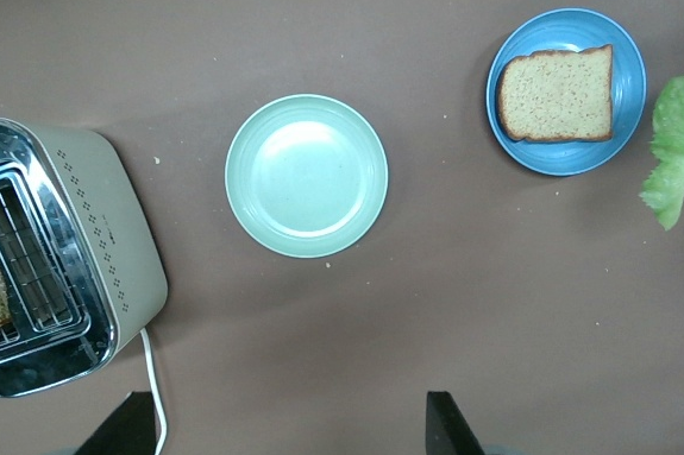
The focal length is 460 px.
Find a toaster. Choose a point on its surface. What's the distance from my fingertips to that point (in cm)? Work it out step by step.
Where the fingertips would meet: at (292, 401), depth ≈ 16.4 cm
Toaster: at (46, 197), depth ≈ 40.2 cm
Forward = object depth - fingertip depth = 40.2 - 16.4 = 23.8 cm
Right of the fingertips ≈ -23.1 cm
Down from the fingertips ≈ -8.8 cm
Straight-line distance = sqrt(forward^2 + right^2 + down^2) = sqrt(23.8^2 + (-23.1)^2 + (-8.8)^2) = 34.3 cm
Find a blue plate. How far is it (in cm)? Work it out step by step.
Pixel: (564, 29)
Opposite edges: (566, 8), (566, 175)
Size in the image = 175 - 8 = 167 px
Physical size ≈ 19.9 cm
Distance from the camera = focal length * physical size / size in the image = 460 * 19.9 / 167 = 54.8 cm
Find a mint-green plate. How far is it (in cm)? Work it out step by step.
Pixel: (306, 168)
Opposite edges: (306, 94), (306, 257)
Size in the image = 257 - 94 = 163 px
Physical size ≈ 19.9 cm
Distance from the camera = focal length * physical size / size in the image = 460 * 19.9 / 163 = 56.2 cm
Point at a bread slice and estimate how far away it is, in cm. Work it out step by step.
Pixel: (553, 92)
Opposite edges: (497, 95), (610, 92)
Size in the image = sqrt((610 - 497)^2 + (95 - 92)^2) = 113 px
Physical size ≈ 13.7 cm
Distance from the camera = focal length * physical size / size in the image = 460 * 13.7 / 113 = 55.8 cm
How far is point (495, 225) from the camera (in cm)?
60.1
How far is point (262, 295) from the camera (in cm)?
60.6
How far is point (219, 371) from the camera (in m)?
0.619
